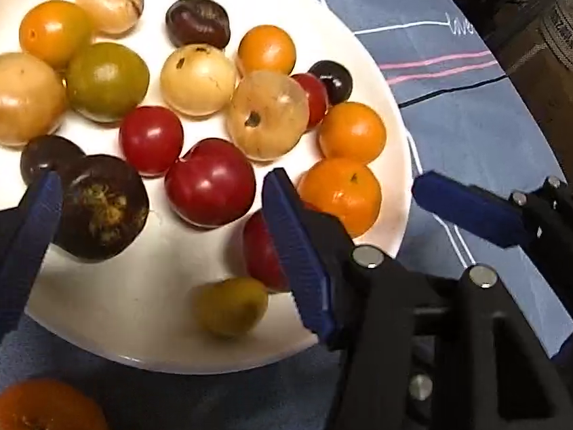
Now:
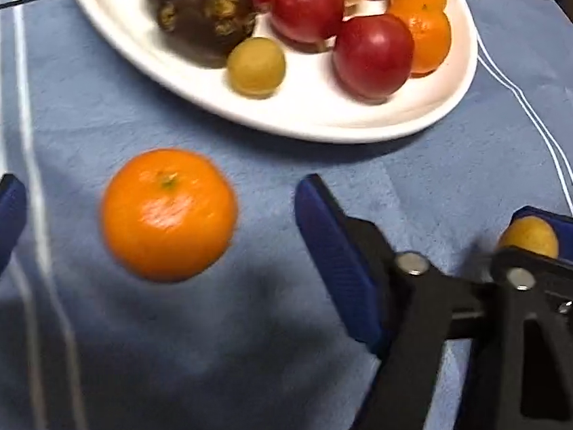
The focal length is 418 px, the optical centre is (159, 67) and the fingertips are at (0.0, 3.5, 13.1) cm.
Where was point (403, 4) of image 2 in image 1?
[331, 167]
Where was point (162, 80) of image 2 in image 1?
[34, 315]
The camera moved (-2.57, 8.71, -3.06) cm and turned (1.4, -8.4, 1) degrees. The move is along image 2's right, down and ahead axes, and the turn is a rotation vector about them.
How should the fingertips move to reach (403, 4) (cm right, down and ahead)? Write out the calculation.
In image 1: (331, 167)
Lens distortion: too large to triangulate
Depth ≈ 20.0 cm
Right of the camera ≈ 13.4 cm
Down from the camera ≈ -3.5 cm
From the fingertips = (right, down, depth) − fingertips = (13.4, -3.5, 20.0) − (0.0, 3.5, 13.1) = (13.4, -7.0, 6.9) cm
If I closed now, would that point be between the fingertips? no
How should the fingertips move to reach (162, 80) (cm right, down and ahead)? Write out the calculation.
In image 1: (34, 315)
Lens distortion: too large to triangulate
Depth ≈ 15.7 cm
Right of the camera = (x − centre x) × depth / focal length = (162 − 159) × 15.7 / 418 = 0.1 cm
Down from the camera = (y − centre y) × depth / focal length = (80 − 67) × 15.7 / 418 = 0.5 cm
From the fingertips = (right, down, depth) − fingertips = (0.1, 0.5, 15.7) − (0.0, 3.5, 13.1) = (0.1, -3.0, 2.6) cm
If I closed now, would that point be between the fingertips? no
